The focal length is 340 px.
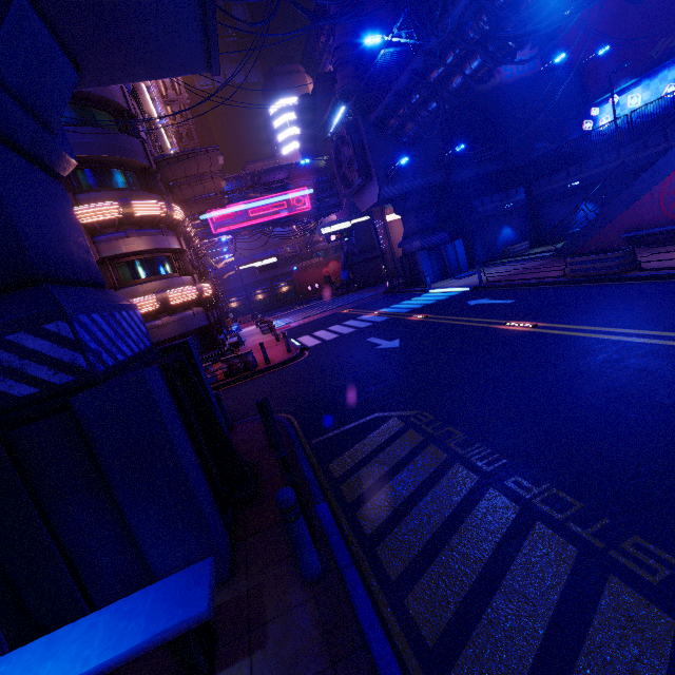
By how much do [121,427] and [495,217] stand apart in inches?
1211

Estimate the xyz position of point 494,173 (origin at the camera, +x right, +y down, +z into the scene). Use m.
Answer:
(13.77, -14.42, 29.67)

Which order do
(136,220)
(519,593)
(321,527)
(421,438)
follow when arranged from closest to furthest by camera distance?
(519,593) < (321,527) < (421,438) < (136,220)

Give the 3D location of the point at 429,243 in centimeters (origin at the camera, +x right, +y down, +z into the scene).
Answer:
(734, -751, 2684)

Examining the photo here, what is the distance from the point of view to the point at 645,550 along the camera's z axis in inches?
126

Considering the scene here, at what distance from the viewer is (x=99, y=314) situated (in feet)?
15.3

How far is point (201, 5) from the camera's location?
5.01 meters

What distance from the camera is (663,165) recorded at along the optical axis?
1490 cm

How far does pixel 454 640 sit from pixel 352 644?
0.89 metres

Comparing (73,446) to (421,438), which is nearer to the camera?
(73,446)

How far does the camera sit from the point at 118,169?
58.2 feet

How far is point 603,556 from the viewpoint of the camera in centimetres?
326

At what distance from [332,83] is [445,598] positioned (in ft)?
173

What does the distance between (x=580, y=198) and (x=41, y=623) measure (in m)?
32.8

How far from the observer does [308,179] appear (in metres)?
41.8

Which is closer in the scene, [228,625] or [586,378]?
[228,625]

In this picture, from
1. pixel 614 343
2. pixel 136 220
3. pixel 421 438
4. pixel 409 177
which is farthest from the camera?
pixel 409 177

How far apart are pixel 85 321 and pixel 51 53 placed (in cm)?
388

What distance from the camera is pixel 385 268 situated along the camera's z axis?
3112 centimetres

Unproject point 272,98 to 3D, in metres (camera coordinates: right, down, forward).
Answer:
(-12.26, -45.17, 63.81)

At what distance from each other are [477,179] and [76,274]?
29.4 metres

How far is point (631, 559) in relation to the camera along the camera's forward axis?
3162mm

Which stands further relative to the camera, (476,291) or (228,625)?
(476,291)
